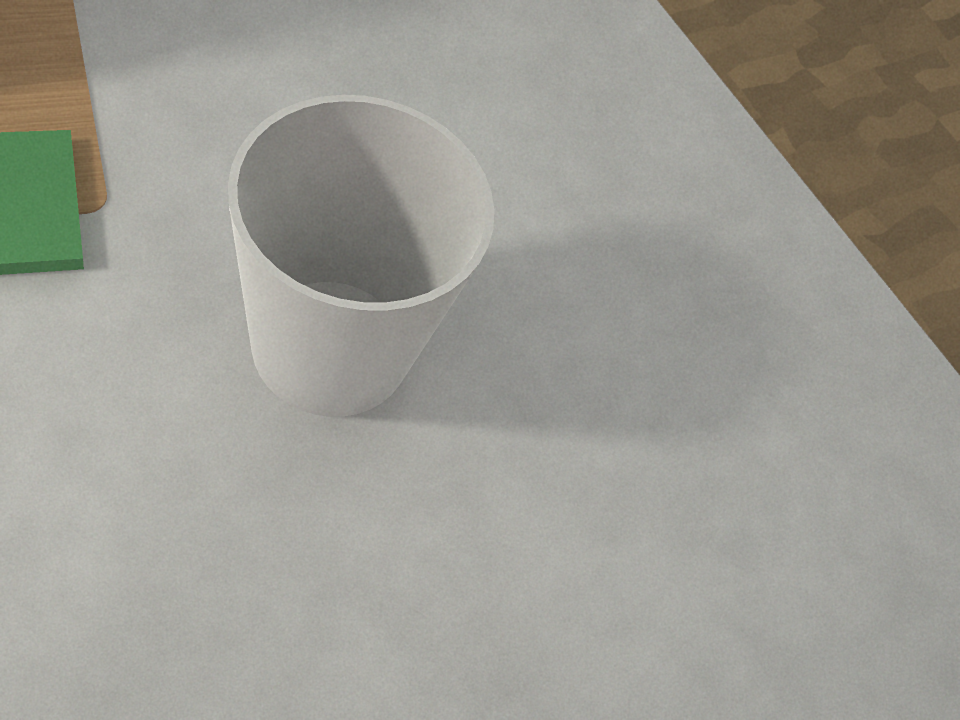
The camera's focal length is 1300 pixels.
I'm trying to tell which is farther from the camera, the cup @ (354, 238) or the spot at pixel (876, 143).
spot at pixel (876, 143)

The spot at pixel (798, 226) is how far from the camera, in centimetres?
60.0

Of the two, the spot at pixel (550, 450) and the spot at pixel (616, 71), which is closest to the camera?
spot at pixel (550, 450)

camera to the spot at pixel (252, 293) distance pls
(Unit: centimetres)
44.1

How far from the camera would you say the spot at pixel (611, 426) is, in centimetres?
52.4

